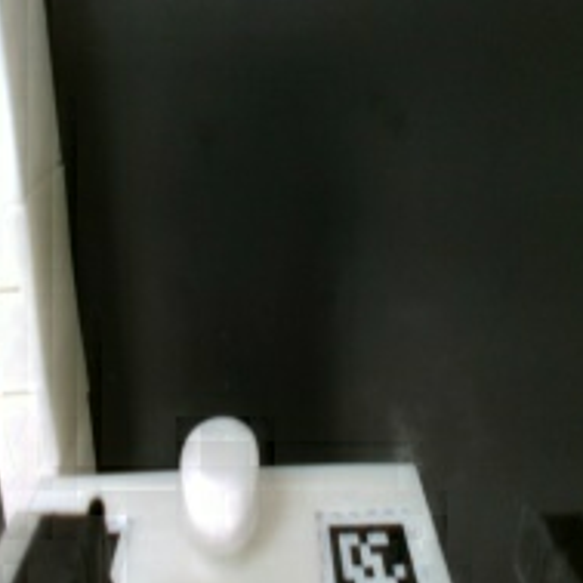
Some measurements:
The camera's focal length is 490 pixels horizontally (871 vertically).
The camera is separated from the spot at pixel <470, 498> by 20.7 cm.
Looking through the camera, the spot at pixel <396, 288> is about 18.7 cm away.
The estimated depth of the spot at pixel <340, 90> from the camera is 17.0 cm.
